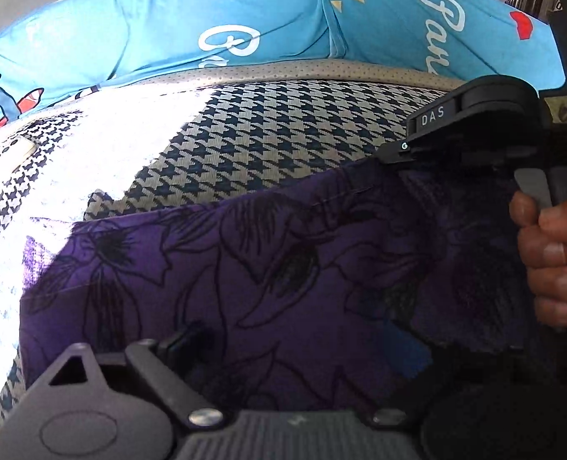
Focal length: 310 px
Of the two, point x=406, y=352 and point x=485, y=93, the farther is point x=406, y=352.
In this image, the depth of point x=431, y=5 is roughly 12 inches.
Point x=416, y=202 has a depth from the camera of 8 inches.
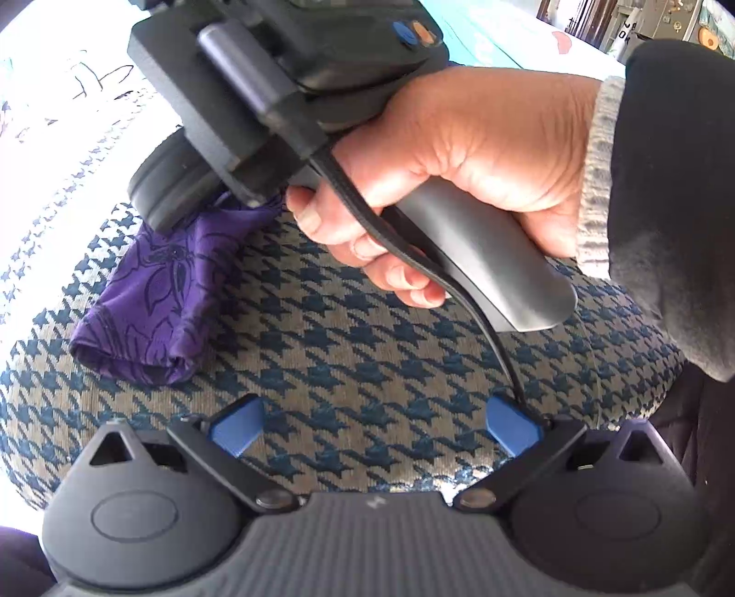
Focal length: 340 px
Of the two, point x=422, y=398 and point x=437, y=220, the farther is point x=422, y=398.
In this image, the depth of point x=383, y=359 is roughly 7 inches.
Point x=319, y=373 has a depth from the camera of 6 inches.
